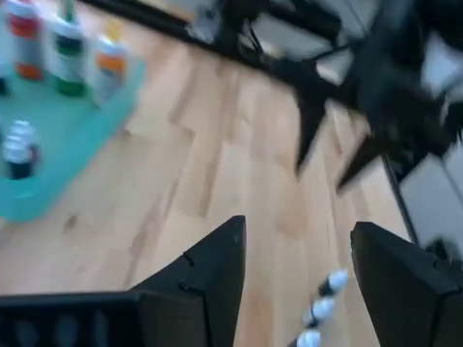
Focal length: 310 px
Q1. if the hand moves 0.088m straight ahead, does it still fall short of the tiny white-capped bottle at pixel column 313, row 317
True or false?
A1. true

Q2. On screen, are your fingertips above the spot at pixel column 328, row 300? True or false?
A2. true

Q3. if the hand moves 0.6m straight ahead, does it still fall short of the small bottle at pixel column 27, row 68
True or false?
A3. false

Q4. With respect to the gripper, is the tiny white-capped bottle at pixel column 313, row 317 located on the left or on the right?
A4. right

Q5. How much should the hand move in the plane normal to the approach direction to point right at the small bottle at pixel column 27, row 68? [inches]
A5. 11.5 to the left and 2.0 up

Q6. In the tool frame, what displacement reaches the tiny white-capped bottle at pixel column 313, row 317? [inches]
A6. 1.1 to the right, 6.9 down and 5.5 forward

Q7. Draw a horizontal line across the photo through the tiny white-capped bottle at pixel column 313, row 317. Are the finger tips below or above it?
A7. above

